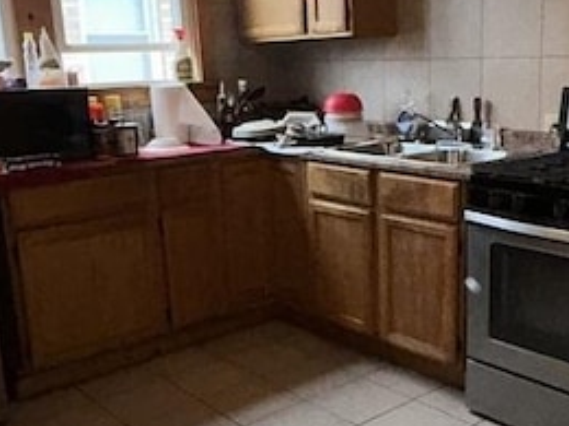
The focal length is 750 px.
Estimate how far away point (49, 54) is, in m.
3.422
